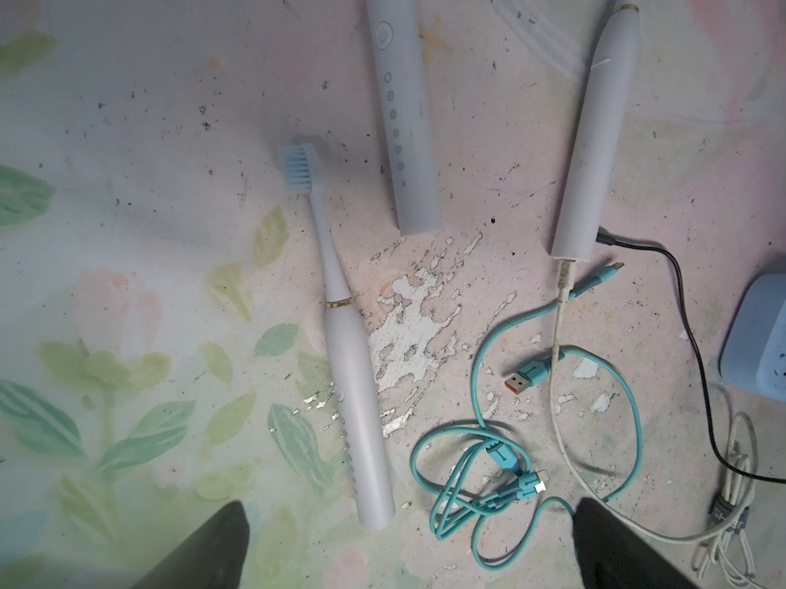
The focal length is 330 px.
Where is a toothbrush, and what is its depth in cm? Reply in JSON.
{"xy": [346, 335], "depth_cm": 18.0}
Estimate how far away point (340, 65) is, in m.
0.172
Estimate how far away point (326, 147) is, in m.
0.178
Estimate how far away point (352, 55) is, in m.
0.173
